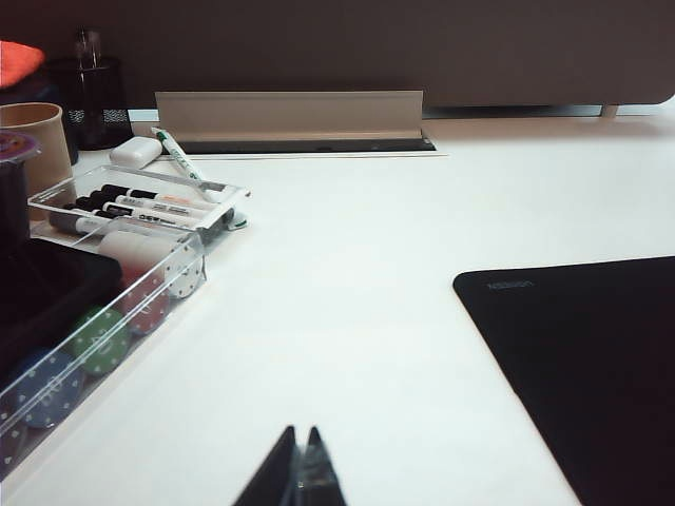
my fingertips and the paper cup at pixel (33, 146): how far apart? The separation between the fingertips and the paper cup at pixel (33, 146) measures 11.6 inches.
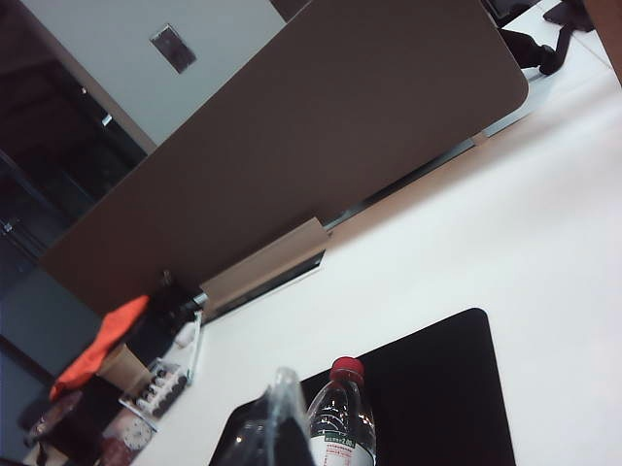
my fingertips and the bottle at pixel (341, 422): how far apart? The separation between the fingertips and the bottle at pixel (341, 422) measures 11.1 inches.
